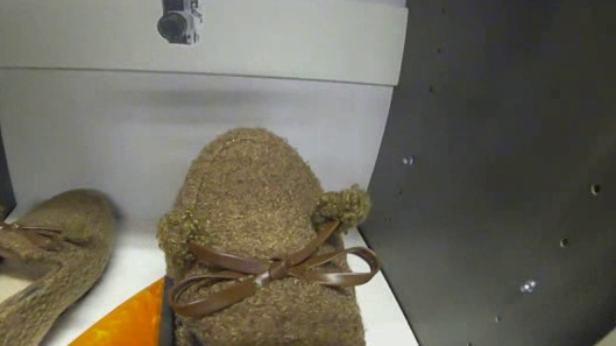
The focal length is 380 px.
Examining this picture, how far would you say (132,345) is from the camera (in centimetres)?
9.1

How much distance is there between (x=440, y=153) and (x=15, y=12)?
0.343 m

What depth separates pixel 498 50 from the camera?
19.4 cm

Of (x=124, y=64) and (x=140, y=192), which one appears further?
(x=140, y=192)

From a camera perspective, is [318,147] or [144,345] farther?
[318,147]

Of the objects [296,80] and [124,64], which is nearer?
[124,64]

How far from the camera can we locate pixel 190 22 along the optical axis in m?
0.252

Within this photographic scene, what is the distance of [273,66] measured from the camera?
28.6cm

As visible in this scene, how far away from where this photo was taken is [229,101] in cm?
29.3

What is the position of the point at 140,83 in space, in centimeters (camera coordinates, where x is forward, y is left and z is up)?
(26.6, 12.8, 7.9)

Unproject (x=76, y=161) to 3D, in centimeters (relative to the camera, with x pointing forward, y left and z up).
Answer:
(28.6, 19.8, 0.7)

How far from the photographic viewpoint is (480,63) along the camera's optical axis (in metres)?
0.213

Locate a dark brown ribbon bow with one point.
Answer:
(268,272)

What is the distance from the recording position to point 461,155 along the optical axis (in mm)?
237

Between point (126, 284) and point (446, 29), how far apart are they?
31.7 centimetres

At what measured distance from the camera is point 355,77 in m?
0.306

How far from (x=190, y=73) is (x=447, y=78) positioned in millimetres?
192

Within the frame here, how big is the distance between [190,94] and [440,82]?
191 millimetres
